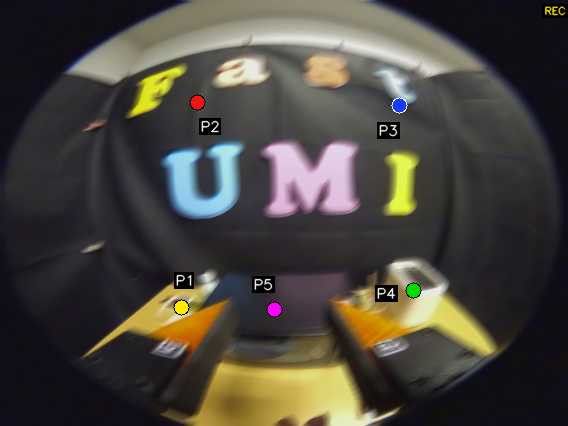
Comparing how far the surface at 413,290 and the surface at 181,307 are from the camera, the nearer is the surface at 413,290.
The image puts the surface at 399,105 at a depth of 64.4 cm.
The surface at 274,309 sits 33.9 cm from the camera.
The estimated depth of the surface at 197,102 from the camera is 62.3 cm.
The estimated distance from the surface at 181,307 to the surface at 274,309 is 42.5 cm.
